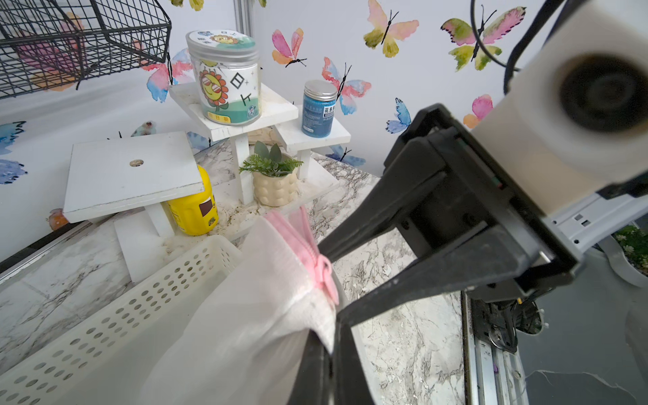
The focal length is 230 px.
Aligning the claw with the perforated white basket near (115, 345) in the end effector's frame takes 11.1 inches left and 8.0 inches down.
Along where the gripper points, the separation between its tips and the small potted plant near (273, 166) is 15.0 inches.
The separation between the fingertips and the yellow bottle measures 14.9 inches.
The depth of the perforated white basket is 11.9 inches.
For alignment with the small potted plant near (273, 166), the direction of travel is left.
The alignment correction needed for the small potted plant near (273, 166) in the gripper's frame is 4.2 inches left and 2.0 inches down.
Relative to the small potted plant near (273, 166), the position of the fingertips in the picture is lower.
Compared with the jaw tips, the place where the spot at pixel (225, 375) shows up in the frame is lower.
